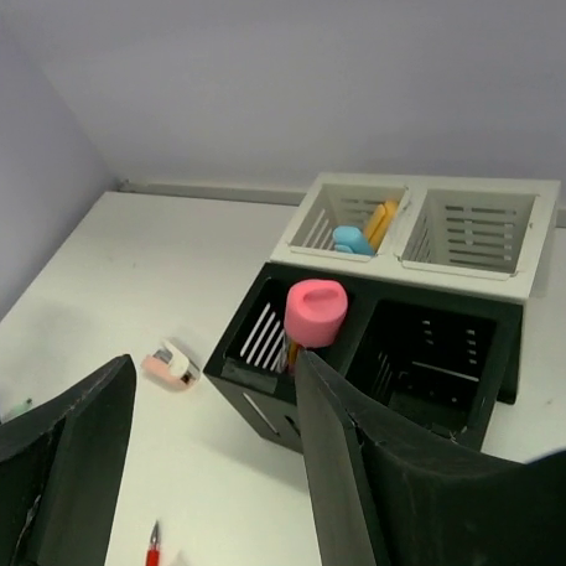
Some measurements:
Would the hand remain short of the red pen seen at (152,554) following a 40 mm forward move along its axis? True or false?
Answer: False
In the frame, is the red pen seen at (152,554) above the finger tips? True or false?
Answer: False
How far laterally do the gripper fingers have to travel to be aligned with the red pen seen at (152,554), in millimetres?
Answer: 62 left
